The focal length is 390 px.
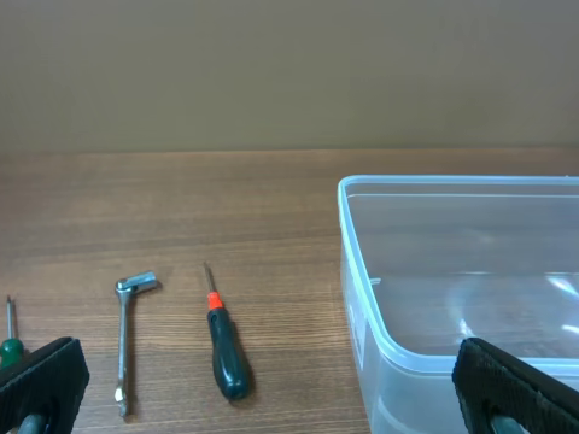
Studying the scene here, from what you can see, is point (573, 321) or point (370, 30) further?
point (370, 30)

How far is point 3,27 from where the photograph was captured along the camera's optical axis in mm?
502

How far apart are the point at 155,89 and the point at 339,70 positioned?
10.58 inches

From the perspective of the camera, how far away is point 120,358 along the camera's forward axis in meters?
0.285

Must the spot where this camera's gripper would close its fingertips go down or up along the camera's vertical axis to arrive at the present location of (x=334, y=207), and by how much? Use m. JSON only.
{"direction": "up", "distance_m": 0.045}

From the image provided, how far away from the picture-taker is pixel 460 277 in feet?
1.224

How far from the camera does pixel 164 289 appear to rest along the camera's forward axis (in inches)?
13.82

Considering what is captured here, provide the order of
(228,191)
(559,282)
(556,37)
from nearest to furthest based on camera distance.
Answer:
(559,282), (228,191), (556,37)

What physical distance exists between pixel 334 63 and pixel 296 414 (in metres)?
0.466

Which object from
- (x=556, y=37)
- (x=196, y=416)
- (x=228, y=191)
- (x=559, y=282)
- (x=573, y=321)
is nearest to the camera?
(x=196, y=416)

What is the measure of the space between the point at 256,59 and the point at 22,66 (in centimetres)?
32.9

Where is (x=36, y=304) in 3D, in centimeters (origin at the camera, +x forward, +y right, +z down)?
(33.1, -22.1, 7.7)

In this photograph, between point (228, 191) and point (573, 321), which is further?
point (228, 191)

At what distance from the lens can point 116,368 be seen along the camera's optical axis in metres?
0.282

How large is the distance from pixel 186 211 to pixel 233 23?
26.4 cm

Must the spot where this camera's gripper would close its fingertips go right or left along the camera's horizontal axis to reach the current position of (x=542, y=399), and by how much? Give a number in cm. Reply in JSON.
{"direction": "right", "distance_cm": 4.8}

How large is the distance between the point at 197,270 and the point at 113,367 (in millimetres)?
117

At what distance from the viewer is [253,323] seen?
0.321 m

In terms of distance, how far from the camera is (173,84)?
1.839 feet

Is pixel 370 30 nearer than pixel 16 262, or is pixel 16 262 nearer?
pixel 16 262

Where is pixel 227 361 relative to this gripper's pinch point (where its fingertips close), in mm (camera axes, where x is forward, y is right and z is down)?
(173, -38, 65)

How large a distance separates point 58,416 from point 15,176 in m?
0.575

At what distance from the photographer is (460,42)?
21.94 inches

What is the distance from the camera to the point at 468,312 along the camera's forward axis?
0.337m

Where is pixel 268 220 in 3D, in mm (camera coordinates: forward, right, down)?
(451, -25, 3)

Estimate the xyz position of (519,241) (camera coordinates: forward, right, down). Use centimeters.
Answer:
(35.4, 20.4, 2.2)

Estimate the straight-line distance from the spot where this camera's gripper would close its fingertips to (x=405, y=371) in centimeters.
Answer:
10.7
